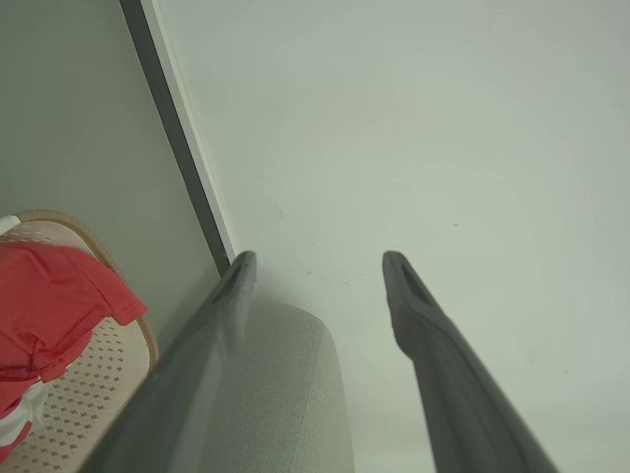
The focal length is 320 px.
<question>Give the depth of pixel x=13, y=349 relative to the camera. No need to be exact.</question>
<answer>32 centimeters</answer>
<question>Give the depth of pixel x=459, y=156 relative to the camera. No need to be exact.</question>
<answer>58 centimeters</answer>
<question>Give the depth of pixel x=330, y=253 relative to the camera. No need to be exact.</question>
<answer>73 centimeters</answer>
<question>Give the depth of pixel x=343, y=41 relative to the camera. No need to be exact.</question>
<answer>52 centimeters</answer>
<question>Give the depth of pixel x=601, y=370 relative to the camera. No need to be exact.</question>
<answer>73 centimeters</answer>
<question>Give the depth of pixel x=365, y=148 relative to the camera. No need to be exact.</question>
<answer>60 centimeters</answer>
